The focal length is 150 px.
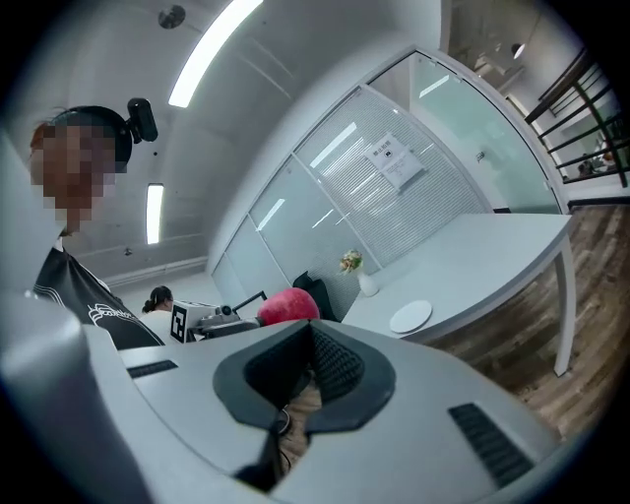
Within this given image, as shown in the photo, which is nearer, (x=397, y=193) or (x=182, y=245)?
(x=397, y=193)

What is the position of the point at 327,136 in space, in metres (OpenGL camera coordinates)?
(0.136, 1.213, -1.378)

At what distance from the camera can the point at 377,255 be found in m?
1.365

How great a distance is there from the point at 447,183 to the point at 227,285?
12.638 ft

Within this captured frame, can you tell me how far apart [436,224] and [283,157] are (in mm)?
1803

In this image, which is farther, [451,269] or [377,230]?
[377,230]

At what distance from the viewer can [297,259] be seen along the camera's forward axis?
6.052ft

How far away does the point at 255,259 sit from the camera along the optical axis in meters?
2.262

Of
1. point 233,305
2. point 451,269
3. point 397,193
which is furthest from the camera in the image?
point 233,305

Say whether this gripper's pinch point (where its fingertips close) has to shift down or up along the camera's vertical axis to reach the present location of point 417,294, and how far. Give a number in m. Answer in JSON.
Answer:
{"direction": "down", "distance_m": 0.137}

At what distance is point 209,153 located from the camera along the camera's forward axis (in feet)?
6.565

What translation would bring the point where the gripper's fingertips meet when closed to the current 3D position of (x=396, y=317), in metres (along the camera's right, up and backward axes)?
(0.301, -0.196, -0.364)

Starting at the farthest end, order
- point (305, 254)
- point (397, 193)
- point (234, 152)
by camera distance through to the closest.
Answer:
1. point (234, 152)
2. point (305, 254)
3. point (397, 193)

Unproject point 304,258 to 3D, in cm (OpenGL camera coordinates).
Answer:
(-12.2, -11.8, -179.0)

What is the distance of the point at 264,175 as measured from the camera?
190.5 centimetres

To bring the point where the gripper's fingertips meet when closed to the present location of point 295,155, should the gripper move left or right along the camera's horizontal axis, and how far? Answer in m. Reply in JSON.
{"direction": "left", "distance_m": 0.218}

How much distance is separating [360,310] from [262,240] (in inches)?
68.26

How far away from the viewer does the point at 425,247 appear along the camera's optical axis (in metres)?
0.969

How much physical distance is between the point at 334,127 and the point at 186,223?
3.646m

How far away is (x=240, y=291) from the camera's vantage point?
8.833 ft

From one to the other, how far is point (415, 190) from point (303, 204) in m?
1.156

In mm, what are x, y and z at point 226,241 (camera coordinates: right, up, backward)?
(-1686, 135, -2616)

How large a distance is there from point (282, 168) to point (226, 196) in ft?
4.454

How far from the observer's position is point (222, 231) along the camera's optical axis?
2.646 meters

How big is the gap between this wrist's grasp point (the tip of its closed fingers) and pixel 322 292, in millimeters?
1474

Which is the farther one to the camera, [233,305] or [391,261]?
[233,305]

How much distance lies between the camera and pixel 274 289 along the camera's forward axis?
85.36 inches
